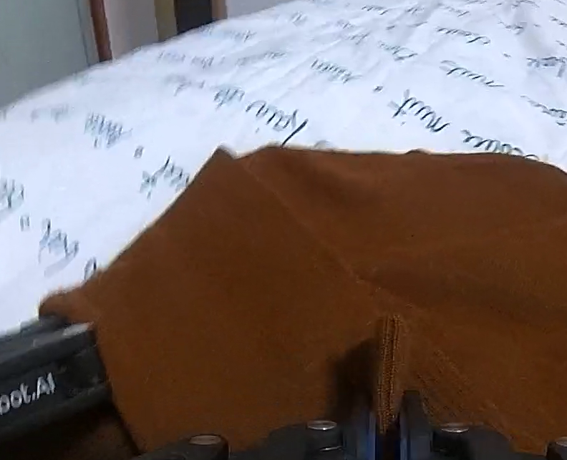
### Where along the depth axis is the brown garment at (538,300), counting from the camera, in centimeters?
Roughly 18.7 centimeters

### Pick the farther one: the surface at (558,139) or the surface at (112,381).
The surface at (558,139)

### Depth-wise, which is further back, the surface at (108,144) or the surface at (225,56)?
The surface at (225,56)

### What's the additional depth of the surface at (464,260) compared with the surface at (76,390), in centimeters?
Roughly 6.3 centimeters

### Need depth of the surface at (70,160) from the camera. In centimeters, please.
Roughly 28.3 centimeters

